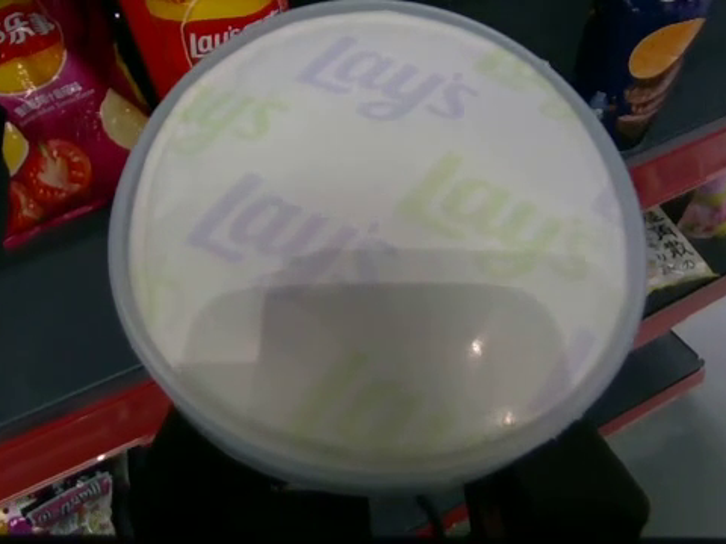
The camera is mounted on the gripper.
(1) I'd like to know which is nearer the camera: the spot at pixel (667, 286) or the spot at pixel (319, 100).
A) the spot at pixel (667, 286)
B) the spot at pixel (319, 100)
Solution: B)
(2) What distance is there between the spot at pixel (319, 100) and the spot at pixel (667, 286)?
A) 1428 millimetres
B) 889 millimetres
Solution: B)
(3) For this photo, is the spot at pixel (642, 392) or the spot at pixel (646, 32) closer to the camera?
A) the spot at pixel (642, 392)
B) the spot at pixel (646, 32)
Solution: B)
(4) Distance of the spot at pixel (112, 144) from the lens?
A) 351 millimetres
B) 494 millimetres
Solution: A)
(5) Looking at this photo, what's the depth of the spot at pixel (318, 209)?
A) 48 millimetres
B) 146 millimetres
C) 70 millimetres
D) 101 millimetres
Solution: C)
